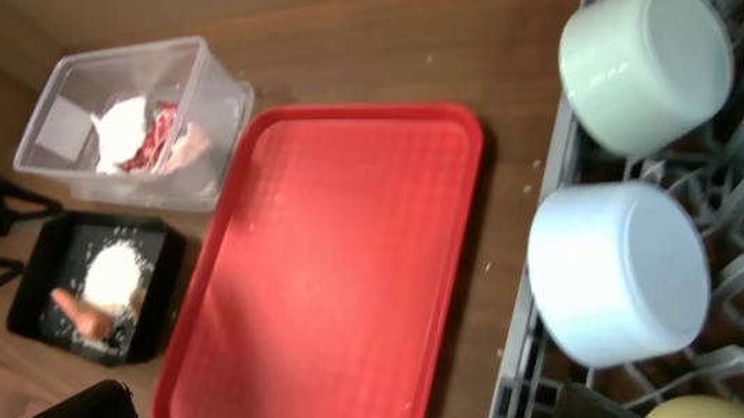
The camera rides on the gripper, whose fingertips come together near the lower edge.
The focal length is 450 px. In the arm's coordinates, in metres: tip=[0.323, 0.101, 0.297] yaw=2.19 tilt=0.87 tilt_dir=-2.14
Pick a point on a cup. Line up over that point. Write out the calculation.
Cup: pixel (646, 60)
Going straight down, the gripper lands at: (499, 407)
Gap right in the image ≈ 0.123 m
Gap up in the image ≈ 0.200 m
Image right, in the arm's axes = (cos(yaw), sin(yaw)) = (cos(2.19), sin(2.19)) = (-0.580, 0.814)
Image up, in the arm's axes = (-sin(yaw), cos(yaw)) = (-0.814, -0.580)
Move = gap right × image right + gap up × image up = 0.123 × (-0.580, 0.814) + 0.200 × (-0.814, -0.580) = (-0.234, -0.016) m
Goal = tip + move = (0.323, 0.101) + (-0.234, -0.016) = (0.089, 0.085) m
Length of the move = √((-0.234)² + (-0.016)²) = 0.235 m
Lined up before the move (within 0.02 m)? 0.235 ≥ 0.02, so no
